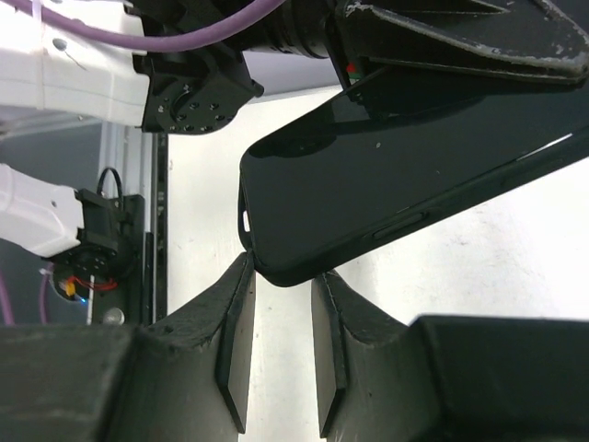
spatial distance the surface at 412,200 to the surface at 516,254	0.45 m
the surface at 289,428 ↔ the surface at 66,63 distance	0.43 m
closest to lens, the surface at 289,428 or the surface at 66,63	The surface at 66,63
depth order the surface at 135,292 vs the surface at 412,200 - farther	The surface at 135,292
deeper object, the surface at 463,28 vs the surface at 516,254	The surface at 516,254
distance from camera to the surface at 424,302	0.47 m
